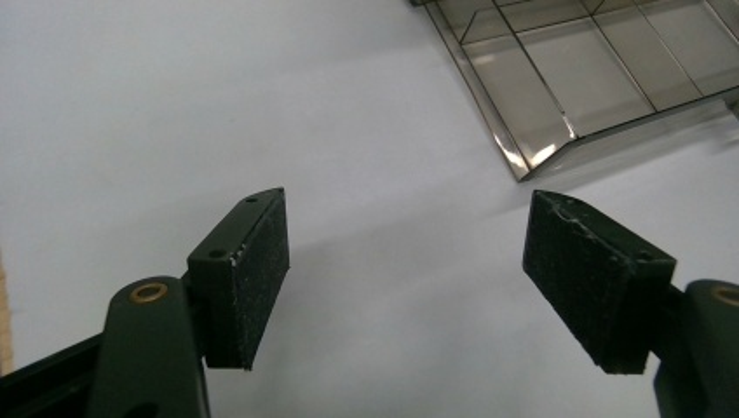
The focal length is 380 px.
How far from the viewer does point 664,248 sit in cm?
14.1

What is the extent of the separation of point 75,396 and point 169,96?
0.377ft

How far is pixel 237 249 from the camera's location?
6.8cm

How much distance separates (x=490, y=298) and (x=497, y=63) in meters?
0.103

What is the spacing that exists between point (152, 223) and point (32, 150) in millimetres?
50

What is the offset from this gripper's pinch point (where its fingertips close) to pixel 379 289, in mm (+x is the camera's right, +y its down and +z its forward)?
(-7, 20, 11)

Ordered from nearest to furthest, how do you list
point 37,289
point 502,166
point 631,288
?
point 631,288
point 37,289
point 502,166

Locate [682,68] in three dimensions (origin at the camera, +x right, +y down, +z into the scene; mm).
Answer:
(149, -66, 178)

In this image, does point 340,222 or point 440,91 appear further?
point 440,91

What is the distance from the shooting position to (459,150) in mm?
147

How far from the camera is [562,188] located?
14.6cm

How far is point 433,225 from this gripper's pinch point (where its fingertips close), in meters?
0.025

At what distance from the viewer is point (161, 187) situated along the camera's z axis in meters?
0.128

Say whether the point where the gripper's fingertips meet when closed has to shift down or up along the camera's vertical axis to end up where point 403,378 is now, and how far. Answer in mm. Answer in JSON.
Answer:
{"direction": "down", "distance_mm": 45}

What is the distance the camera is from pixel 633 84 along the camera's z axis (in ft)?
0.560

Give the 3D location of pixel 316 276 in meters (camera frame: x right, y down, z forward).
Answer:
(-0.017, 0.022, 0.123)

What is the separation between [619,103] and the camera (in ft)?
0.542

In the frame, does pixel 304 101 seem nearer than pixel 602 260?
No

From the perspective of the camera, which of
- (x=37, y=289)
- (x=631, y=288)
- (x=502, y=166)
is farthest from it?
(x=502, y=166)

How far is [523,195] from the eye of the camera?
0.143m

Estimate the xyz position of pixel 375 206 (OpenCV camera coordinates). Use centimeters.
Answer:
(0.3, -0.1, 13.4)

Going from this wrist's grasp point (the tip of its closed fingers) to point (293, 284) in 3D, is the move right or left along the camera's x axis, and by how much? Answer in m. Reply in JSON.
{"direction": "left", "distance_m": 0.034}

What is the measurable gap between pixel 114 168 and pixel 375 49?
4.36 inches

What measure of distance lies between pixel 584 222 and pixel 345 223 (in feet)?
0.244

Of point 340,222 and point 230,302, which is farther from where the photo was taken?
point 340,222

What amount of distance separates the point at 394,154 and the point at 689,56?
159 mm

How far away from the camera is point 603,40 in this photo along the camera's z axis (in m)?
0.179
